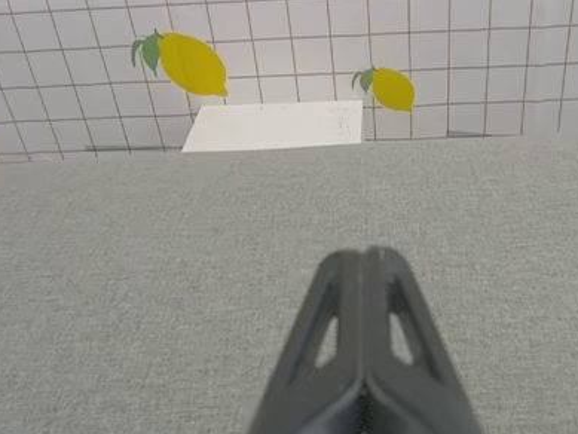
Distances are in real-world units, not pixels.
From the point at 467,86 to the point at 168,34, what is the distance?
37.1 cm

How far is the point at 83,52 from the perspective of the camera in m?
0.921

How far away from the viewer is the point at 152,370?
29.6 centimetres

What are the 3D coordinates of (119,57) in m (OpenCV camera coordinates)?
(-0.209, -0.199, 0.921)

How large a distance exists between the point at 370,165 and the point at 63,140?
682mm

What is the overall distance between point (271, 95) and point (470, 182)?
57.8 cm

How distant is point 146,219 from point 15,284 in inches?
2.82

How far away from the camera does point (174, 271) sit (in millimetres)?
348

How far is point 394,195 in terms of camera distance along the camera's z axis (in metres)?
0.380

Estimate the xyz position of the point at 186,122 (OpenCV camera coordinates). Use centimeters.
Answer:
(-13.3, -12.5, 96.7)

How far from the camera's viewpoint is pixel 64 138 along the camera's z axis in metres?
0.996

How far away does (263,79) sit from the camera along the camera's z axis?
0.919 metres

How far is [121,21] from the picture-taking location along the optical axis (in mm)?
892

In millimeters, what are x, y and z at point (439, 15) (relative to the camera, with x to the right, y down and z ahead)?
(176, -237, 846)

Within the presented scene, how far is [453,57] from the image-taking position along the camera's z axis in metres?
0.875

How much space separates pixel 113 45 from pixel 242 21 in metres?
0.166

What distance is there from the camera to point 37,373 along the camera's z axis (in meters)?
0.303
